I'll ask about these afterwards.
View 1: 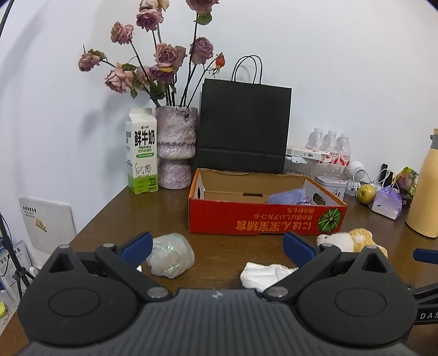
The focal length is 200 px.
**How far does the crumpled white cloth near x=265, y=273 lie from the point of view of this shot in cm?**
22.8 centimetres

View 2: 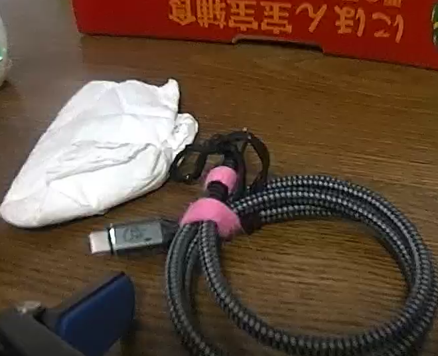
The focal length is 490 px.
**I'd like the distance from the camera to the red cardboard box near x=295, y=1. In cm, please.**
27.7 centimetres

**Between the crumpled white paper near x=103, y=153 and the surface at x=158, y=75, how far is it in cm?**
9.7 centimetres

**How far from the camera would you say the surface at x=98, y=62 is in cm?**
31.6 centimetres

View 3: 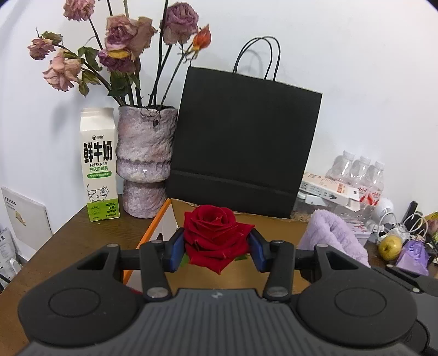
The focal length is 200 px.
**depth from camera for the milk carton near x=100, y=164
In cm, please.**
34.3 centimetres

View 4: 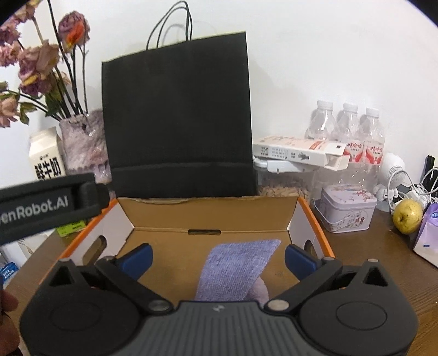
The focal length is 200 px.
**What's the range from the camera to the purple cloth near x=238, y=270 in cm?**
19.2 centimetres

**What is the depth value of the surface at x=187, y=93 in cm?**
26.5 centimetres

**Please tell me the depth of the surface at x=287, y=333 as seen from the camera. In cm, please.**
4.3 centimetres

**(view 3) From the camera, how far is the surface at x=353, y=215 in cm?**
46.0 centimetres

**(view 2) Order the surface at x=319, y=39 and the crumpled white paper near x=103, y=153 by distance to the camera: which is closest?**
The crumpled white paper near x=103, y=153

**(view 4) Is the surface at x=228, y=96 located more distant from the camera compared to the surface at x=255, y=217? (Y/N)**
N

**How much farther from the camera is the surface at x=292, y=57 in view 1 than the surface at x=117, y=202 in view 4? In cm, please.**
24.0 centimetres

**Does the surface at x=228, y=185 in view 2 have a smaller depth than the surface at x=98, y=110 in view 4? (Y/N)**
Y

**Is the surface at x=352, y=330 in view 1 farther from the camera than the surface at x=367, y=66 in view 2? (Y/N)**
N

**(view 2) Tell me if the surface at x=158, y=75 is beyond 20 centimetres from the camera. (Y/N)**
Y

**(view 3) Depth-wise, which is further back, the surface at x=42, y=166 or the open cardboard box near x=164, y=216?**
The surface at x=42, y=166

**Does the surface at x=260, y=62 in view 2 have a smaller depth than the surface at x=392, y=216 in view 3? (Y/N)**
Y

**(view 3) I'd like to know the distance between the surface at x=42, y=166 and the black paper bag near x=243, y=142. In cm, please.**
68.9 centimetres

